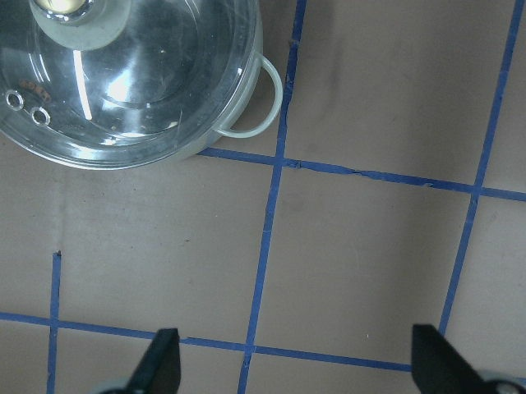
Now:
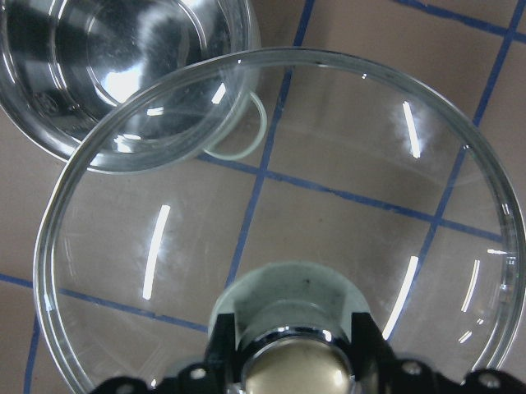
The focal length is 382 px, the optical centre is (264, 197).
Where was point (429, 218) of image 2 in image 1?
[468, 189]
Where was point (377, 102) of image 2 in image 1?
[395, 66]
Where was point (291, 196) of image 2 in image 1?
[313, 184]
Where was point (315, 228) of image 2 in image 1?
[344, 216]
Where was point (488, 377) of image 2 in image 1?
on the gripper
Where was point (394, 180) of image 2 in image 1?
[424, 151]
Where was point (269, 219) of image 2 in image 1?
[292, 213]
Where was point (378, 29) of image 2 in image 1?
out of view
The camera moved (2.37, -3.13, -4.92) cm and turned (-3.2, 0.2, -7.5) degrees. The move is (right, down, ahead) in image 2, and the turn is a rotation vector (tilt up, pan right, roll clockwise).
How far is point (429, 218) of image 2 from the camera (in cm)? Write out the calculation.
In image 1: (468, 189)
Lens distortion: small
With the camera's turn undone = (468, 189) rotated by (3.2, -0.2, 7.5) degrees = (467, 194)
Shift in x = 467 − 429 = 38 px
Pixels from centre = 467 − 264 = 203 px
Depth = (focal length × move right − pixels from centre × move ahead) / shift = (382 × 2.37 − 203 × (-4.92)) / 38 = (905.34 − (-998.76)) / 38 = 1904.1 / 38 = 50.1 cm
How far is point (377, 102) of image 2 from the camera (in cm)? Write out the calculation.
In image 1: (395, 66)
Lens distortion: small
With the camera's turn undone = (395, 66) rotated by (3.2, -0.2, 7.5) degrees = (414, 61)
Shift in y = 61 − 102 = -41 px
Pixels from centre = 61 − 197 = -136 px
Depth = (focal length × move down − pixels from centre × move ahead) / shift = (382 × (-3.13) − (-136) × (-4.92)) / (-41) = (-1195.66 − 669.12) / (-41) = -1864.78 / (-41) = 45.5 cm
